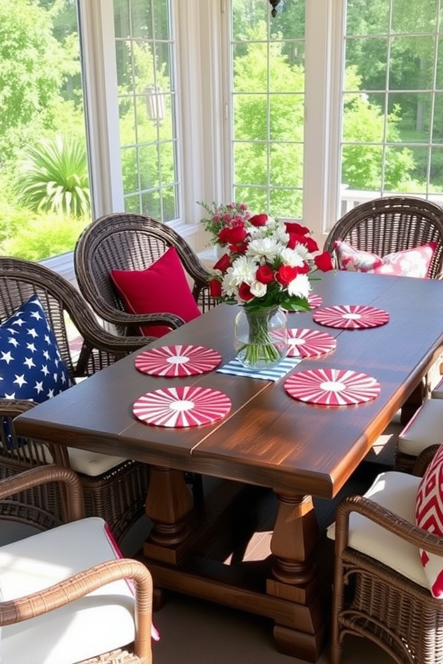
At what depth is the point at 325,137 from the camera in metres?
5.14

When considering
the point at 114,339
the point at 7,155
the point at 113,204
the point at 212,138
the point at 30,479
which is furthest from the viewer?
the point at 212,138

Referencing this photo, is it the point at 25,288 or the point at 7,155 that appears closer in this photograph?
the point at 25,288

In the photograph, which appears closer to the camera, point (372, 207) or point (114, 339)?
point (114, 339)

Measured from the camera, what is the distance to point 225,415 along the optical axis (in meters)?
2.25

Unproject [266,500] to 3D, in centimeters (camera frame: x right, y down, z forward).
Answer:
(17, 65, 303)

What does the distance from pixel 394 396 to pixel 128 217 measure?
2.01 metres

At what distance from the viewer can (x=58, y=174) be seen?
4.25 metres

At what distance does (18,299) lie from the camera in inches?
123

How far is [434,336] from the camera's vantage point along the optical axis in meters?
2.82

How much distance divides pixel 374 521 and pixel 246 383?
0.67 meters

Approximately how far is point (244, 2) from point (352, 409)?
12.3 feet

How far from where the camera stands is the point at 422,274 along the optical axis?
389cm

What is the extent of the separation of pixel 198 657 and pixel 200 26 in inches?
162

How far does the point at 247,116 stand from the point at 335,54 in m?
0.71

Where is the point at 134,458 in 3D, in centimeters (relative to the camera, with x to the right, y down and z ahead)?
(-23, 34, 213)

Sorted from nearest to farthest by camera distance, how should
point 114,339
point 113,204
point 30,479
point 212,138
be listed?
point 30,479 < point 114,339 < point 113,204 < point 212,138

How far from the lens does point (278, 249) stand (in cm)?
238

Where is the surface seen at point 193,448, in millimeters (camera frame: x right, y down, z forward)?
(-72, 303, 2060)

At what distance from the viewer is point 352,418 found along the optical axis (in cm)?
221

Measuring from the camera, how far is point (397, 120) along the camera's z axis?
5031 mm

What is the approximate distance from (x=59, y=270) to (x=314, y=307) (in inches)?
64.3

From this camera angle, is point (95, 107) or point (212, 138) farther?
point (212, 138)
